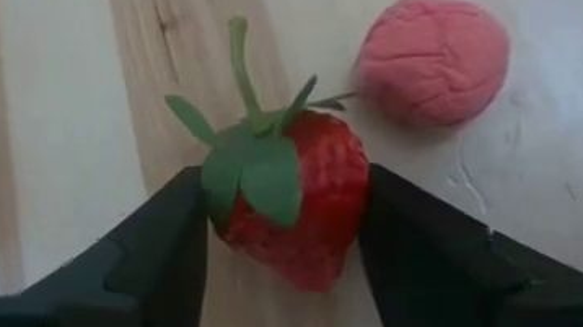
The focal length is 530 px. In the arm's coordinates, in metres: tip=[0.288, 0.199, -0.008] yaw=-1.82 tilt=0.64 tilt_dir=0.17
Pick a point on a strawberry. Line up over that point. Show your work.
Strawberry: at (289, 194)
Where the gripper would land: (283, 184)
Offset right in the image ≈ 0.005 m
Offset up in the image ≈ -0.003 m
Image right, in the arm's axes = (cos(yaw), sin(yaw)) = (cos(-1.82), sin(-1.82)) = (-0.247, -0.969)
Image up, in the arm's axes = (-sin(yaw), cos(yaw)) = (0.969, -0.247)
Move = offset right × image right + offset up × image up = 0.005 × (-0.247, -0.969) + (-0.003) × (0.969, -0.247) = (-0.004, -0.004) m
Target = tip + move = (0.288, 0.199) + (-0.004, -0.004) = (0.284, 0.195) m
Distance to move = √((-0.004)² + (-0.004)²) = 0.006 m
Lined up before the move (within 0.02 m)? 0.006 < 0.02, so yes
